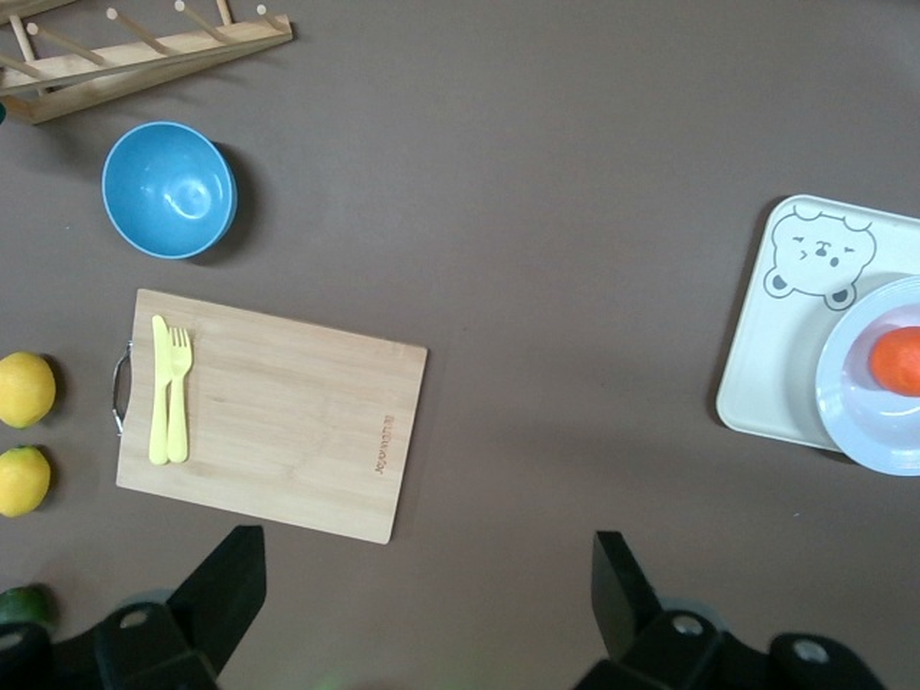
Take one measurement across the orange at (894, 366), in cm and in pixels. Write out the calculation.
True size ≈ 6.5 cm
Opposite edges: (894, 329), (894, 391)
Apparent size = 391 - 329 = 62 px
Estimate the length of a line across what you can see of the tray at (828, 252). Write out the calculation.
True size ≈ 26.6 cm
Opposite edges: (787, 440), (854, 205)
Apparent size = √((854 - 787)² + (440 - 205)²) = 244 px
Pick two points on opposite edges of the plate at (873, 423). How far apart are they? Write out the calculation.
True size ≈ 19.0 cm
Opposite edges: (867, 295), (867, 466)
Apparent size = 466 - 295 = 171 px
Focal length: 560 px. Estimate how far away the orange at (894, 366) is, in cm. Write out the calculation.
Depth = focal length × true size / apparent size = 560 × 6.5 / 62 = 58.7 cm
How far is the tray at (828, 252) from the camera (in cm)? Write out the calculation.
Depth = focal length × true size / apparent size = 560 × 26.6 / 244 = 61.0 cm
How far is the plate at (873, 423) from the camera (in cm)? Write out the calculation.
Depth = focal length × true size / apparent size = 560 × 19.0 / 171 = 62.2 cm
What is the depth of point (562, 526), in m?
0.66
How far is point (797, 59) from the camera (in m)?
0.58
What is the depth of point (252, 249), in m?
0.61
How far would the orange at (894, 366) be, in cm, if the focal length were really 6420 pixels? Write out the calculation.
Depth = focal length × true size / apparent size = 6420 × 6.5 / 62 = 673.1 cm
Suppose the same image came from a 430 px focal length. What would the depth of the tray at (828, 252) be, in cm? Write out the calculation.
Depth = focal length × true size / apparent size = 430 × 26.6 / 244 = 46.9 cm
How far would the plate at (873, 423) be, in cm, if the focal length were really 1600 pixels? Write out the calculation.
Depth = focal length × true size / apparent size = 1600 × 19.0 / 171 = 177.8 cm
